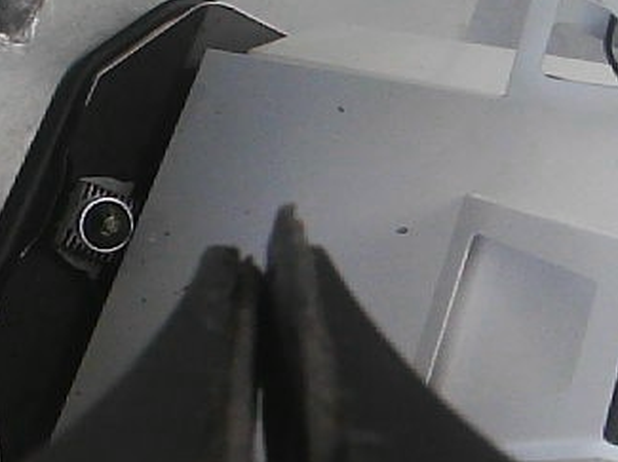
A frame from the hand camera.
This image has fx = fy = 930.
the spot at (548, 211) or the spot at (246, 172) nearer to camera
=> spot at (548, 211)
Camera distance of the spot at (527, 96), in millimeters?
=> 575
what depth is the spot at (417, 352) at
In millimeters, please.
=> 571
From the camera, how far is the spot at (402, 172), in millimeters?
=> 635
